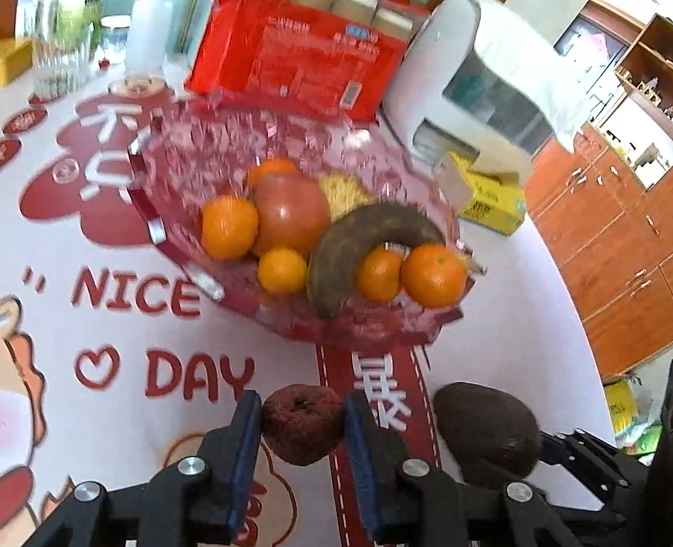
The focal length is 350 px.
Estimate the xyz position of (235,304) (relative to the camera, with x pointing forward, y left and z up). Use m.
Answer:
(0.159, 0.048, -0.014)

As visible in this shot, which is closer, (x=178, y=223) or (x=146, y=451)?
(x=146, y=451)

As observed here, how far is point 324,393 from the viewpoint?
120mm

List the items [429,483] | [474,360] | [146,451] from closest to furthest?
1. [429,483]
2. [146,451]
3. [474,360]

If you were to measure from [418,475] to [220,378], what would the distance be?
16.1 centimetres

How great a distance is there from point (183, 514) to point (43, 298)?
0.668 ft

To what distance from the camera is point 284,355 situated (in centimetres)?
23.3

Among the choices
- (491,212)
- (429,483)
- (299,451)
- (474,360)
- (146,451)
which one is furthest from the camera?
(491,212)

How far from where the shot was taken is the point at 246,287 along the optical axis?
0.211 m

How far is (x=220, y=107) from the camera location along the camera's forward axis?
0.910 feet

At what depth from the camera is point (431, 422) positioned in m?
0.254

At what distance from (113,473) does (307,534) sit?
121mm

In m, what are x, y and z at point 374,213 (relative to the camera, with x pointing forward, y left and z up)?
(0.240, -0.027, 0.042)

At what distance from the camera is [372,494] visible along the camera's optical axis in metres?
0.069

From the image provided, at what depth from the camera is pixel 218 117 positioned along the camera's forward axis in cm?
27.8

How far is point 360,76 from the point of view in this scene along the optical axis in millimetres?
442

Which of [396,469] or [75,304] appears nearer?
[396,469]

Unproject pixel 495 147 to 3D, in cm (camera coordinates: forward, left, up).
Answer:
(44.1, -22.9, 18.5)

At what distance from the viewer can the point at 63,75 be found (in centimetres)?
27.8

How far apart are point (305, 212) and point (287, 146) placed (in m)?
0.132

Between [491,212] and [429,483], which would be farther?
[491,212]

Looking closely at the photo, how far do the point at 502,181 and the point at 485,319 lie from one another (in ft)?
0.799

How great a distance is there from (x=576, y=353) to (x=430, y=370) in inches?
13.60
